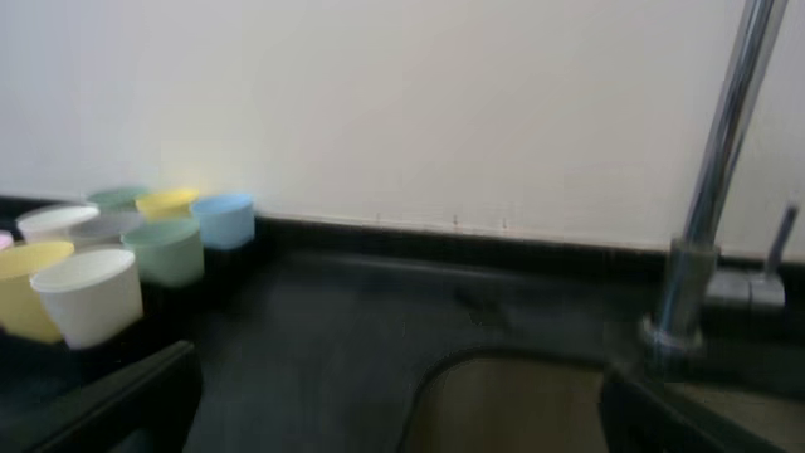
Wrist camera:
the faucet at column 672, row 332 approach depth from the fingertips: 0.21m
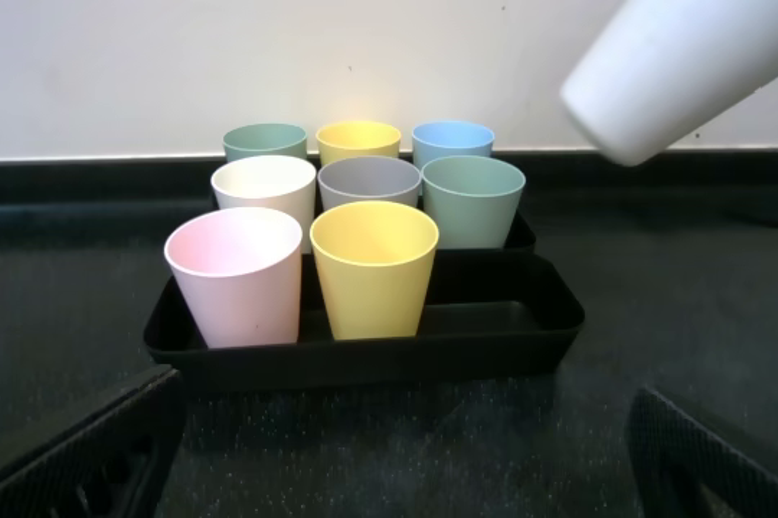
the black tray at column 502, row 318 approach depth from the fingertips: 0.23m
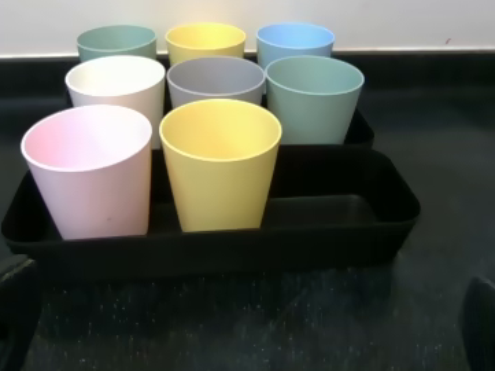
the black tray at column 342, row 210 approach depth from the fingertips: 0.23m
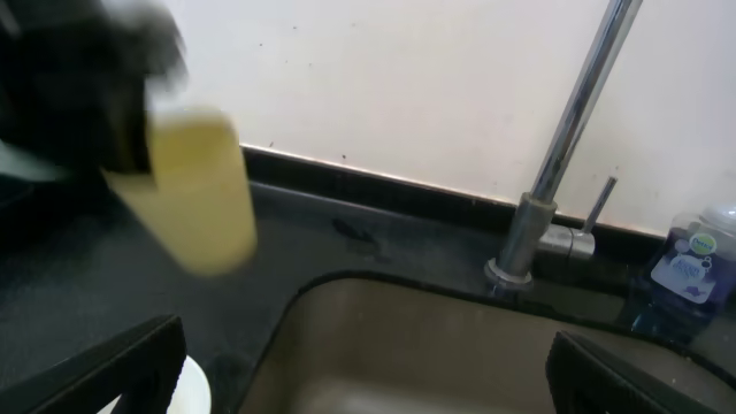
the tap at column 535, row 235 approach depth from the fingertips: 0.26m
